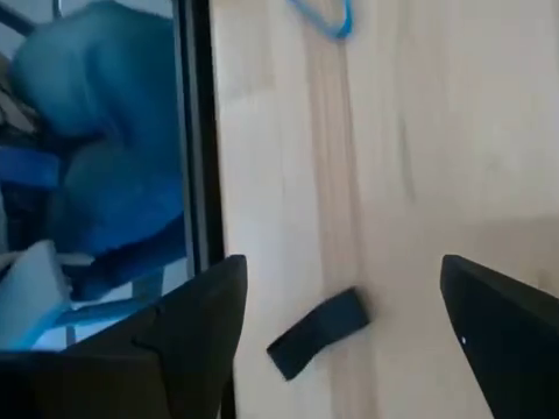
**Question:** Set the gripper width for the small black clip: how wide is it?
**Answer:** About 0.019 m.

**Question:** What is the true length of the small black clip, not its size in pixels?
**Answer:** About 0.056 m.

